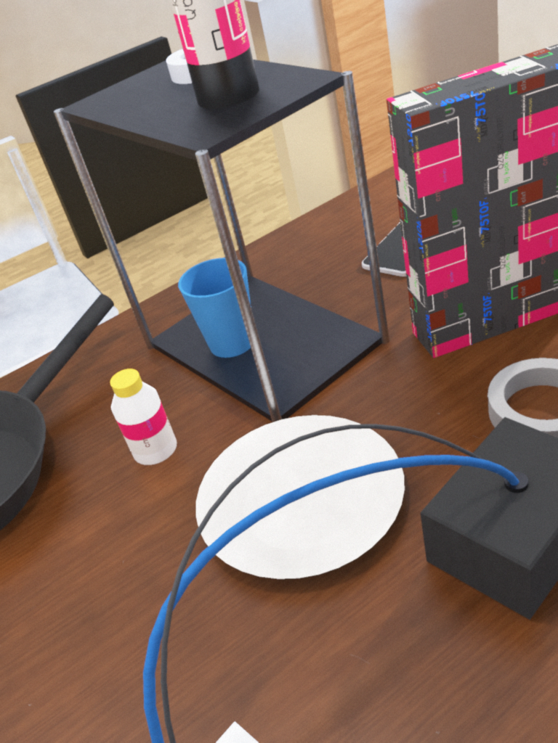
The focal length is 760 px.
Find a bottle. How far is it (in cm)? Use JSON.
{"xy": [142, 419], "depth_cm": 77.1}
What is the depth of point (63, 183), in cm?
302.9
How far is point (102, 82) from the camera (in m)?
2.945
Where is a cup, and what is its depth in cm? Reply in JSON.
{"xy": [216, 308], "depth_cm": 85.5}
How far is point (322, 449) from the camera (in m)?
0.766
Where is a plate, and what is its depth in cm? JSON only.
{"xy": [312, 519], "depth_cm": 70.4}
